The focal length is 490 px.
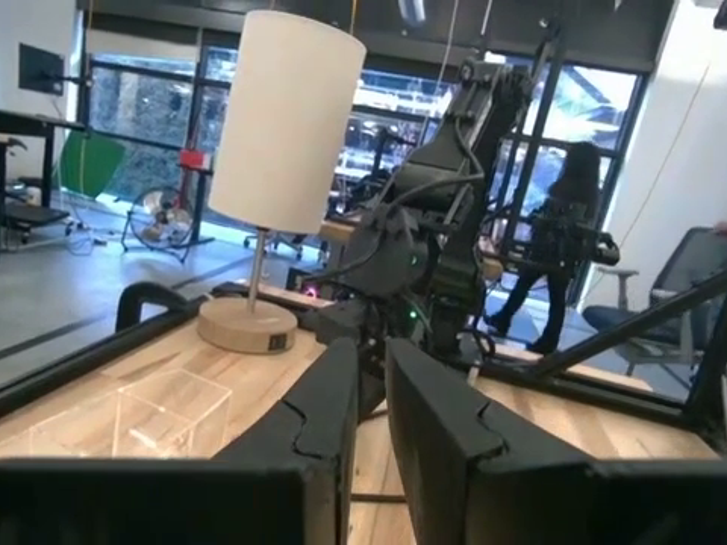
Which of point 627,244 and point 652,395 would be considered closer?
point 652,395

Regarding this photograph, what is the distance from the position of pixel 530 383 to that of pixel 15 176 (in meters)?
4.39

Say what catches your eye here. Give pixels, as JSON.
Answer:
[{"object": "person", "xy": [565, 227]}]

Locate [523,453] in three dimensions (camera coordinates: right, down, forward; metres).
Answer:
(0.019, 0.022, 0.061)

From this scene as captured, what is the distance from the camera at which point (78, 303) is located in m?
2.78

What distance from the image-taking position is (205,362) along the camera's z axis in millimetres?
587

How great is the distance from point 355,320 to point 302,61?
12.53 inches

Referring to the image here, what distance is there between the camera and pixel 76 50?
169.37 inches

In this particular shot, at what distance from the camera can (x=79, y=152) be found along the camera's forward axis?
4207mm

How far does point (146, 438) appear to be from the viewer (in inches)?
16.61

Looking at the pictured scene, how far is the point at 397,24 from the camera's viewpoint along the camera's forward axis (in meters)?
4.19

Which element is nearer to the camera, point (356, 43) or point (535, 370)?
point (356, 43)

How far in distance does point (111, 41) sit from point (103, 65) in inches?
9.16

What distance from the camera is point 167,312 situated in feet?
2.23

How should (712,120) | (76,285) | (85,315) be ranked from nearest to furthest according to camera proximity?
(85,315), (76,285), (712,120)

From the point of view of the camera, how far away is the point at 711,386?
0.69 metres

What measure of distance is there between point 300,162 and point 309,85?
0.296ft

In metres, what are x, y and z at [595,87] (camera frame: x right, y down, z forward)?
(1.964, -1.574, 4.304)
